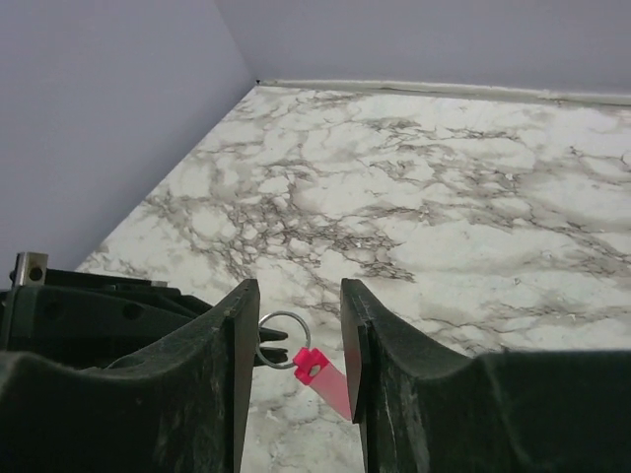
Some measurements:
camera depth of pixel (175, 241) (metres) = 0.623
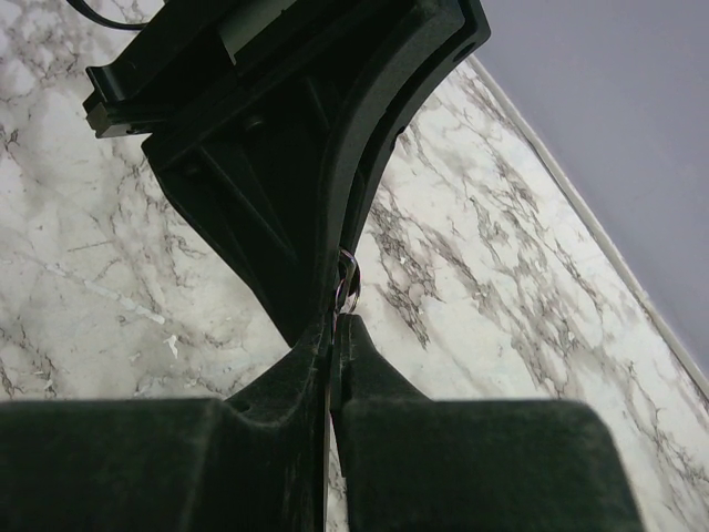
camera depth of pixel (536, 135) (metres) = 0.659
